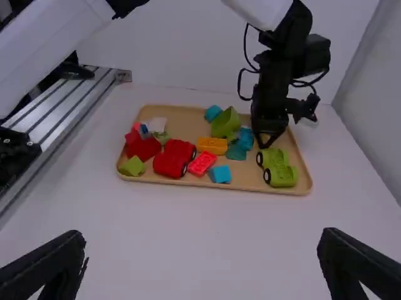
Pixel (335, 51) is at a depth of 66 centimeters.
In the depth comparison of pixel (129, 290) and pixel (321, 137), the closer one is pixel (129, 290).
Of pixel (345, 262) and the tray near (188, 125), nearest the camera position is pixel (345, 262).
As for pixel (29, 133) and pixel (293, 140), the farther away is pixel (293, 140).
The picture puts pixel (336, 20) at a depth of 62 centimeters.
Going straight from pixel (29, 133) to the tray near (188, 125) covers 33 centimeters.
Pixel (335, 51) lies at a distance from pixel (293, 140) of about 30 centimeters.
